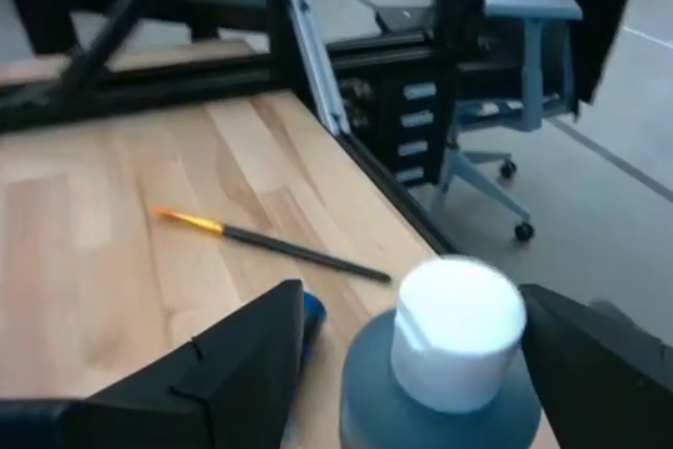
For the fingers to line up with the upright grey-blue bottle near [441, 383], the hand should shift 0.2 inches right.
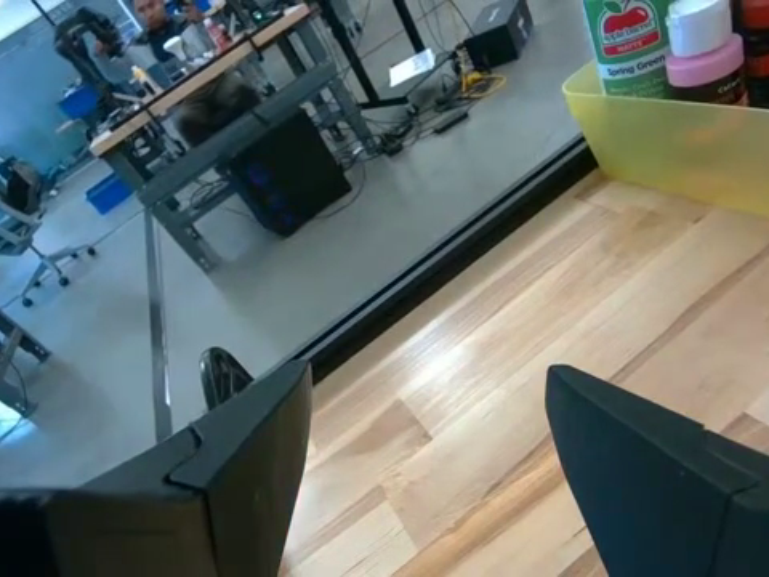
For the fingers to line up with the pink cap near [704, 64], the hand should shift 5.8 inches right.
